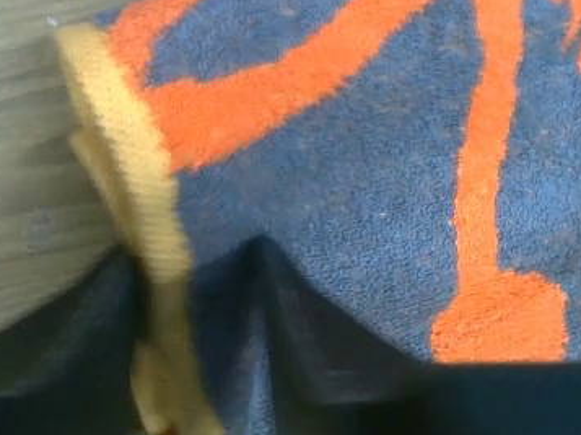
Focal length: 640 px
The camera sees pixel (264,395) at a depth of 15 cm.
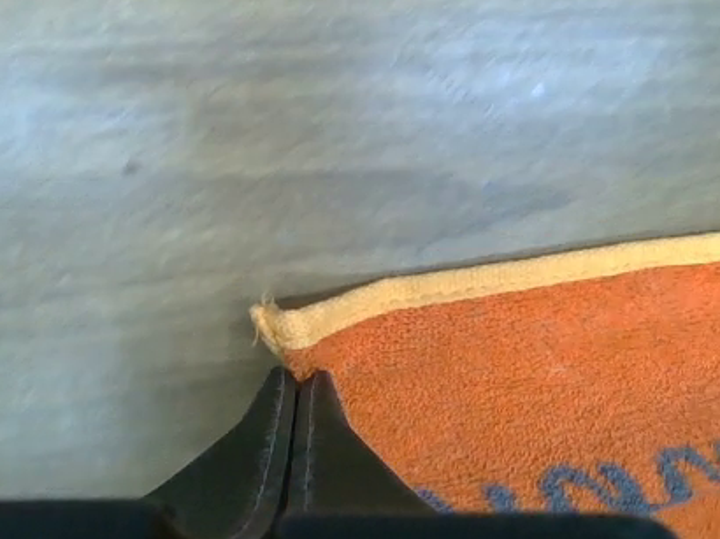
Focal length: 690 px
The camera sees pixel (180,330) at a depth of 15 cm.
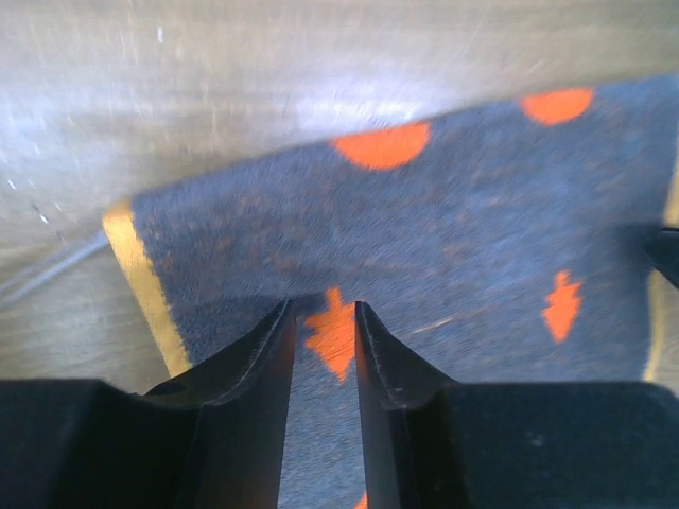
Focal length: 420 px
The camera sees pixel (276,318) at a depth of 12 cm.
